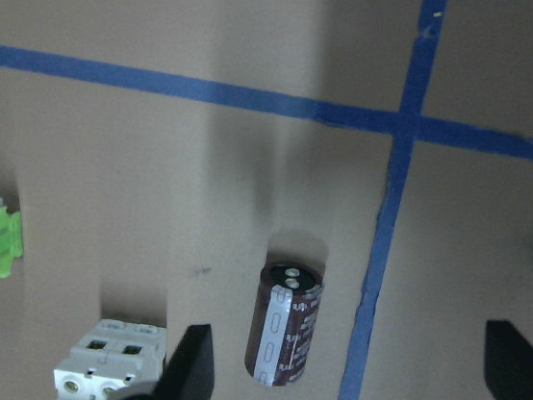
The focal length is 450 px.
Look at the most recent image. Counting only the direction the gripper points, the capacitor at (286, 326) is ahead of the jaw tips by 3.5 cm.
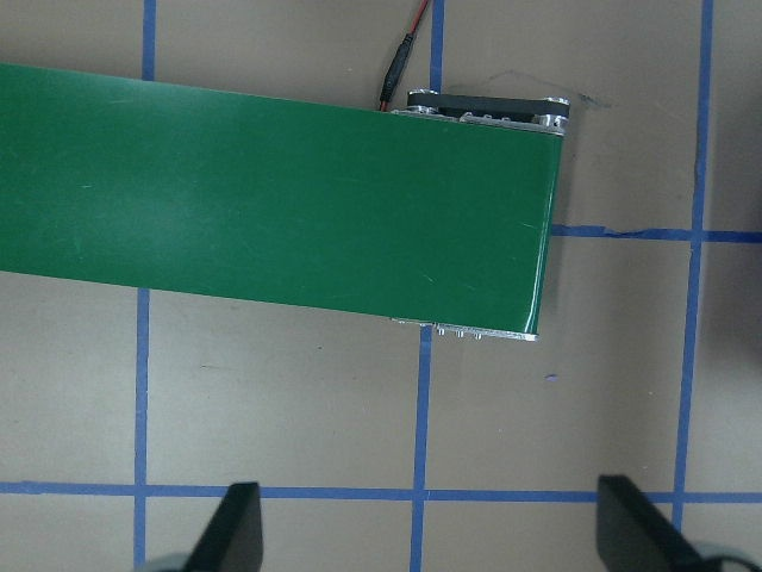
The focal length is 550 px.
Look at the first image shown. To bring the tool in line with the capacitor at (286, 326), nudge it left.
